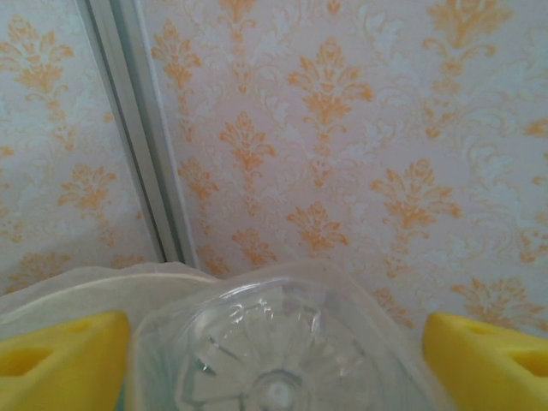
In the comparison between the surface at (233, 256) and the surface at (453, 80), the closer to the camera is the surface at (453, 80).
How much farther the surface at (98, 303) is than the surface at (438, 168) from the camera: 3.1 cm.
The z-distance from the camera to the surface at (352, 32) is 19.0 cm.
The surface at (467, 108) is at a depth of 17.3 cm.
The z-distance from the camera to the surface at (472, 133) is 17.7 cm.
